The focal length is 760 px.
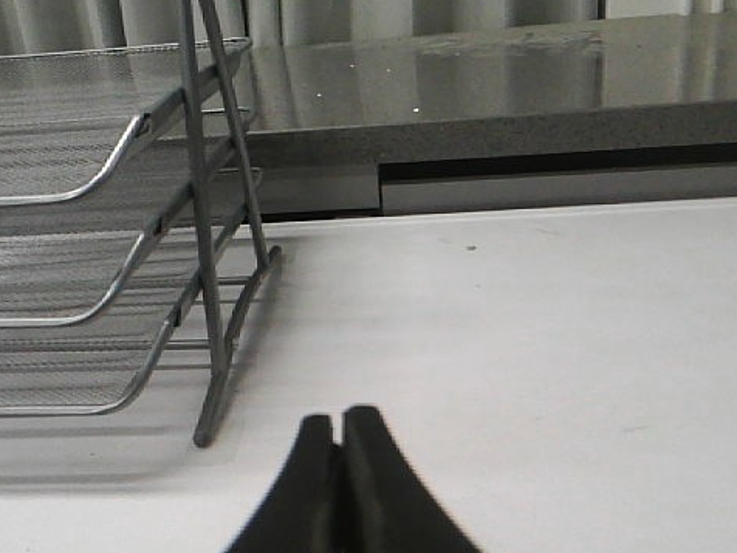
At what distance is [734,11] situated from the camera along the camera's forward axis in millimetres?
1191

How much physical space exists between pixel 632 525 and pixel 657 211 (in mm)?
415

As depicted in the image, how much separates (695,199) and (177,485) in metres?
0.561

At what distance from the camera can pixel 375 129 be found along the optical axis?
72.6cm

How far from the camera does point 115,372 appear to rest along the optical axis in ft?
1.686

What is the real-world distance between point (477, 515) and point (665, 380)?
0.166 m

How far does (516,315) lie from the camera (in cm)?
56.5

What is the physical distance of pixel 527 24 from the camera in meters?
1.233

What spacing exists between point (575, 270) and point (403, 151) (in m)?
0.208

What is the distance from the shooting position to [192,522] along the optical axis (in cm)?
39.1

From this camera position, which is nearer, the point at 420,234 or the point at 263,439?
the point at 263,439

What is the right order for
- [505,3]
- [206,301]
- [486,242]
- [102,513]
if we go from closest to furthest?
[102,513] < [206,301] < [486,242] < [505,3]

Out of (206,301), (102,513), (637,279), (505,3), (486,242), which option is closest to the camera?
(102,513)

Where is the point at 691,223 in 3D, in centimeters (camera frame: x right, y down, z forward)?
(28.3, -4.7, 68.8)

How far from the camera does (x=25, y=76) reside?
67.4 centimetres

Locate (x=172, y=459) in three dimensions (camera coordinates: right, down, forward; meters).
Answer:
(-0.113, 0.105, 0.438)

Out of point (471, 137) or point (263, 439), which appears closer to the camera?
point (263, 439)

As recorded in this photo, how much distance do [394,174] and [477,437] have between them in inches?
14.91

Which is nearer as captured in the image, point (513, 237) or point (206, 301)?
point (206, 301)

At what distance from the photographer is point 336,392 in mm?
489

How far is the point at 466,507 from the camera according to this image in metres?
0.390

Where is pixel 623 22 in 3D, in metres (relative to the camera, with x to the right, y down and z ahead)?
(0.384, -0.384, 1.174)

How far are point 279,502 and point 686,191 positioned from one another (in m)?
0.737
